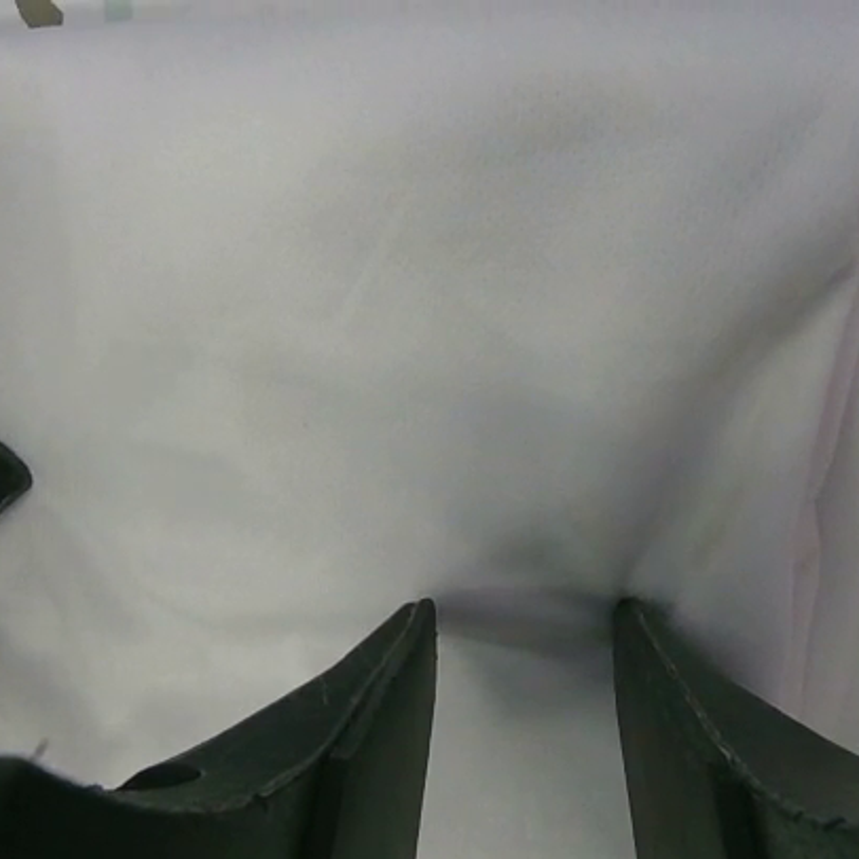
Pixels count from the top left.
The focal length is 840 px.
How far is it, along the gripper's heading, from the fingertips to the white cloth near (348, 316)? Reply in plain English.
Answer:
Measured along the approach axis, the fingertips are short of the white cloth near (348, 316) by 30 millimetres.
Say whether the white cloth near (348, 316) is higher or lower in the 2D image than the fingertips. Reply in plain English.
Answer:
The white cloth near (348, 316) is higher in the 2D image.
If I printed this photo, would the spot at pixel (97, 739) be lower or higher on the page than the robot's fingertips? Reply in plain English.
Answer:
The spot at pixel (97, 739) is lower in the photo.
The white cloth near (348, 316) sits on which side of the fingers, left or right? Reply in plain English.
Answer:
Aligning the TCP with the white cloth near (348, 316) requires a shift to the left.
